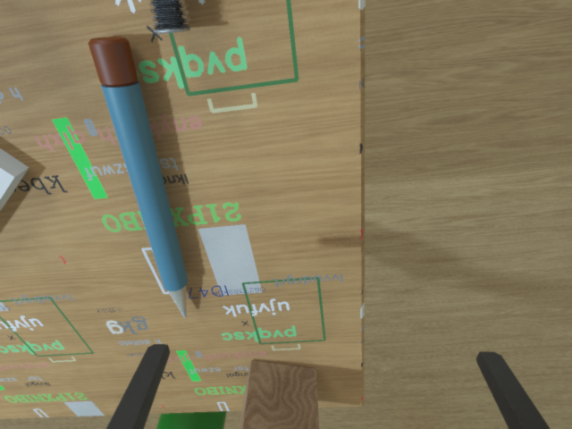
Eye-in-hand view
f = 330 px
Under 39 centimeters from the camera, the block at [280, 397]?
Yes
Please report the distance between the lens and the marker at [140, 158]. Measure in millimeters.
128 millimeters
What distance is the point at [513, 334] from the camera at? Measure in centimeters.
132.0 centimeters
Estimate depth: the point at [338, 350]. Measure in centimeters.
21.5 centimeters
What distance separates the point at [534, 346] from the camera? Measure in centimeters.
135.9 centimeters
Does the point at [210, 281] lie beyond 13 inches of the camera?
No
